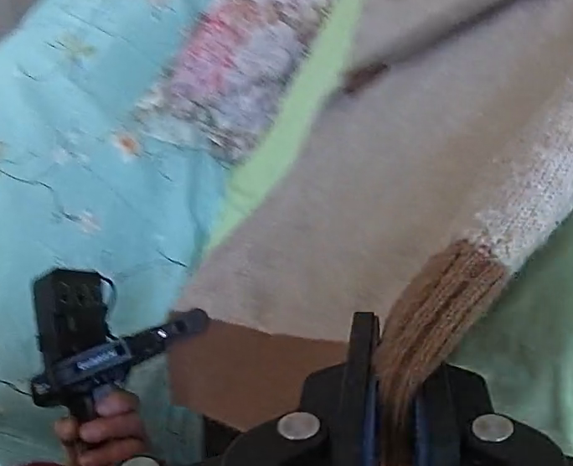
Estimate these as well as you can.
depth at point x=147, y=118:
865mm
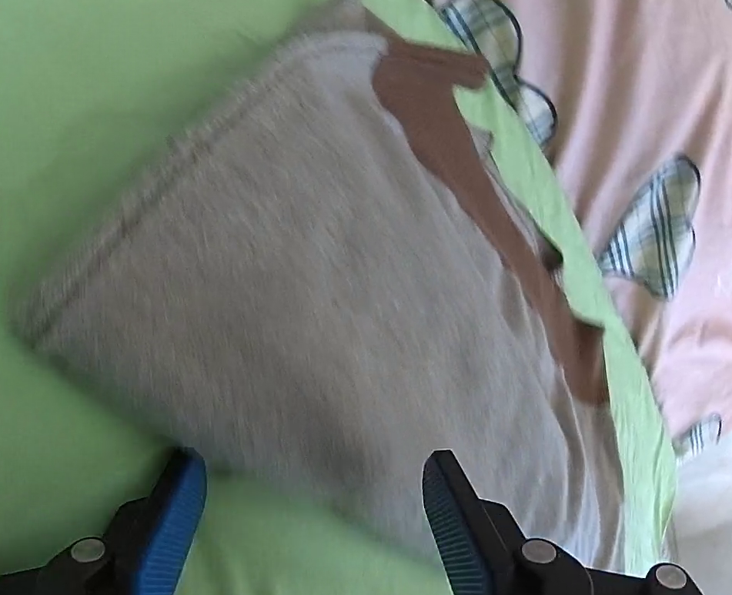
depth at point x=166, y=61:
151mm
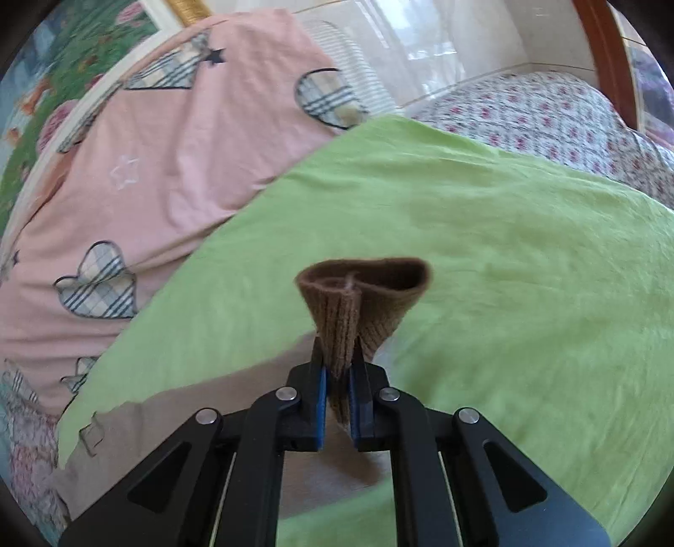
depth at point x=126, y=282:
354mm
